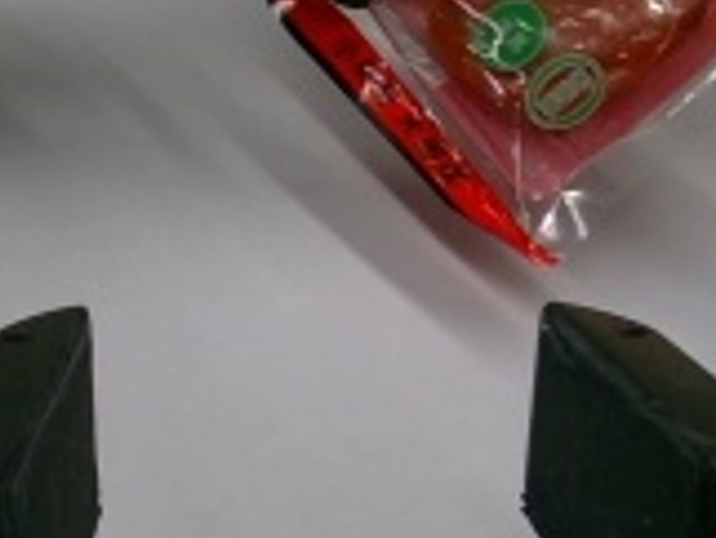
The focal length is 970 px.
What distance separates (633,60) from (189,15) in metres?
0.165

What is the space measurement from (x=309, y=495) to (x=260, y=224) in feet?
0.284

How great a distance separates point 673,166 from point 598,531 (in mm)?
219

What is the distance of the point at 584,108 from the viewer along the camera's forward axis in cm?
24.1

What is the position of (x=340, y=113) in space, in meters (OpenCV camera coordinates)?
(-0.006, -0.048, 0.302)

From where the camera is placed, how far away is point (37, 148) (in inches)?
11.01

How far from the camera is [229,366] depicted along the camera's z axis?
0.225m

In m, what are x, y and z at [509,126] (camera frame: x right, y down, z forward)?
(0.036, -0.034, 0.243)

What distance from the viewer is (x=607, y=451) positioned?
3.50 inches

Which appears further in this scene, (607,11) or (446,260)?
(446,260)

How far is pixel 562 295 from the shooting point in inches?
9.86

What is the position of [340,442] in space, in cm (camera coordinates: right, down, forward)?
(-0.4, 3.8, 21.2)

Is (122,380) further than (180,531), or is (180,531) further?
(122,380)

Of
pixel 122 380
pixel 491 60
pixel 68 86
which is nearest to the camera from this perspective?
pixel 122 380

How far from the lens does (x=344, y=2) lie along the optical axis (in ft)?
0.837

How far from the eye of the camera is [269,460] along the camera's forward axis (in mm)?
208

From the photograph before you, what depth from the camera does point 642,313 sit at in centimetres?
24.8

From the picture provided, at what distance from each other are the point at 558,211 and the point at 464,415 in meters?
0.063

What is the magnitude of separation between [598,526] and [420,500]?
11.6cm

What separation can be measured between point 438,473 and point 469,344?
0.127 ft

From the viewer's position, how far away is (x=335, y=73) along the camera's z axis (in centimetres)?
26.1

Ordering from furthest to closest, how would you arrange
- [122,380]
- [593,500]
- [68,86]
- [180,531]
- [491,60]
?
[68,86]
[491,60]
[122,380]
[180,531]
[593,500]
